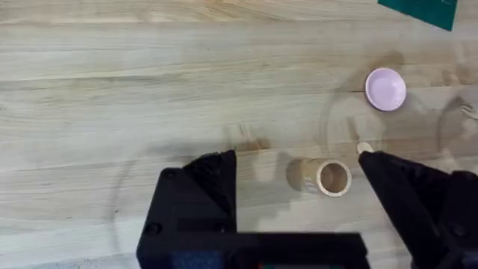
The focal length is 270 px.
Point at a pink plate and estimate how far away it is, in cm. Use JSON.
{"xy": [385, 87], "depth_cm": 49.9}
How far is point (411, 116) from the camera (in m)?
0.51
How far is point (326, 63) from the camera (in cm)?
49.4
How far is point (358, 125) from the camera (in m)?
0.49
